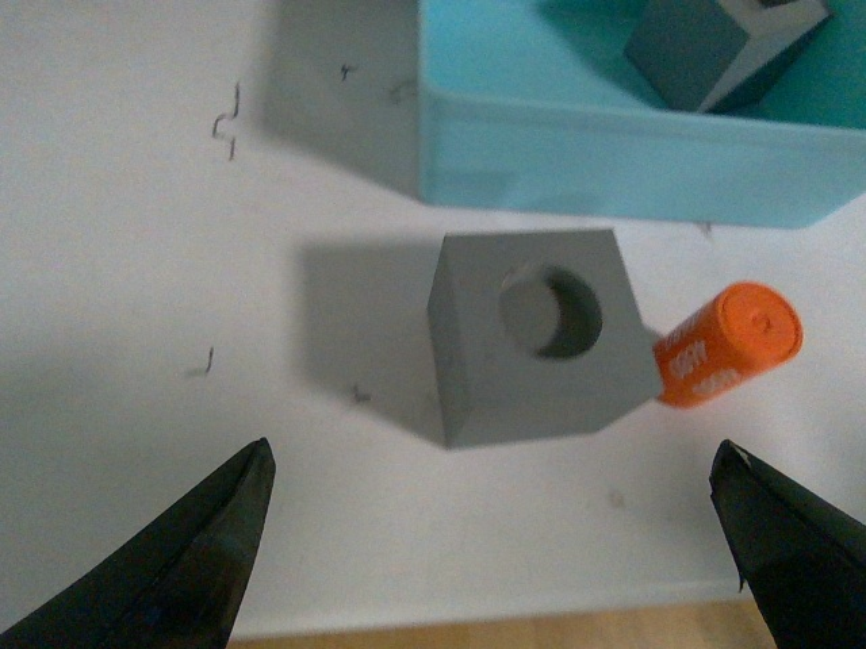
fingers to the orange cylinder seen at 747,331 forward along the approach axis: 0.146 m
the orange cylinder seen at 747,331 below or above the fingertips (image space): Above
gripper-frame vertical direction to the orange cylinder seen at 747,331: Down
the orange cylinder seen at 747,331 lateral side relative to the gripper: Right
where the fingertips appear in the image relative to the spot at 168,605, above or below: Above
